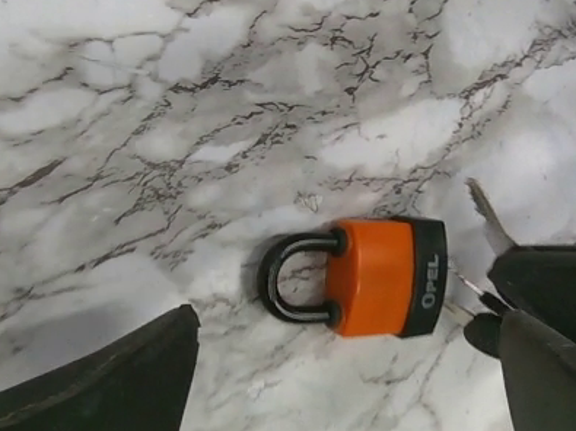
How far is the orange plastic-cased padlock from where the picture was taken? Roughly is fine. Write numbers in words.
Answer:
Twenty centimetres.
The orange plastic-cased padlock sideways from the fingers: how far? Roughly is fine. Write numbers in words.
Answer:
Right by one centimetre.
